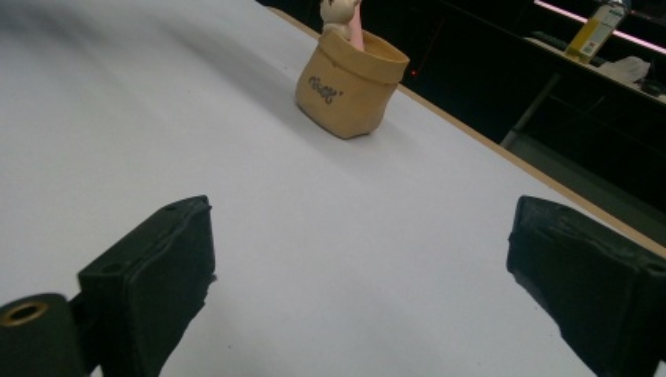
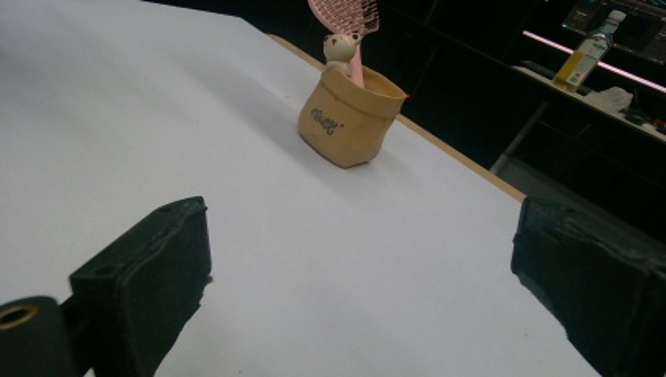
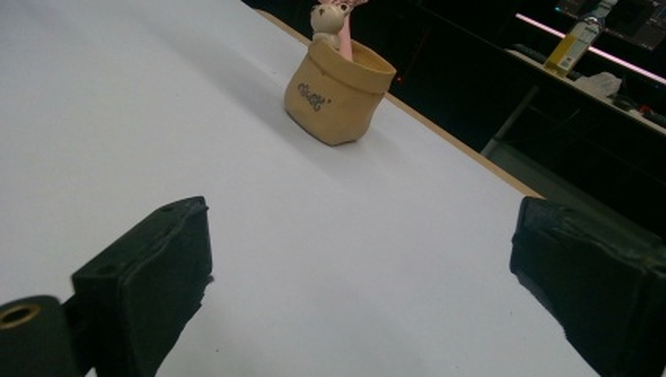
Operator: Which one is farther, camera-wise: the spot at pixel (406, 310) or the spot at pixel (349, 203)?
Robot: spot at pixel (349, 203)
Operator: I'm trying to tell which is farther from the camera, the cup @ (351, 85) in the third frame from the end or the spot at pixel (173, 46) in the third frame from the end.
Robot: spot at pixel (173, 46) in the third frame from the end
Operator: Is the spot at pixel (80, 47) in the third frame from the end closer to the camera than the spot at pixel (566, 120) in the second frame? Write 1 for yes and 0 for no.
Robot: 1
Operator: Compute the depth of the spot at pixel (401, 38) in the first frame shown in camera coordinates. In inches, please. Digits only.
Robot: 71.4
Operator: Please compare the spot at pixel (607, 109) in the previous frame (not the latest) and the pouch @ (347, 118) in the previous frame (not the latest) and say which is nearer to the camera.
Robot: pouch @ (347, 118) in the previous frame (not the latest)
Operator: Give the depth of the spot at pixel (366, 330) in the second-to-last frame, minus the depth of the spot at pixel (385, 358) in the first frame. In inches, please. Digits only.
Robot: 1.2
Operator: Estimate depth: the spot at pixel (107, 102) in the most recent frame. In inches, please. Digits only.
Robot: 9.3
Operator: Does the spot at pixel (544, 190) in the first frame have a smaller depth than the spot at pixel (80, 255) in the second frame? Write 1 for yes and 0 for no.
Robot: 0
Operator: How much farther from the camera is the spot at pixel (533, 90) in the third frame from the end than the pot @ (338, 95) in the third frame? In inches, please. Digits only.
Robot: 46.4
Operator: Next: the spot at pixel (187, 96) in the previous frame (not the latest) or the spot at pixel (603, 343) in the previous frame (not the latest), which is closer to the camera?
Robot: spot at pixel (603, 343) in the previous frame (not the latest)
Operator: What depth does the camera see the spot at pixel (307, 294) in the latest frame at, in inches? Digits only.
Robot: 7.0
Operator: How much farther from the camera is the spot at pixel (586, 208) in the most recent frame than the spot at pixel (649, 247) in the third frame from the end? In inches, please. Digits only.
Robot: 42.8
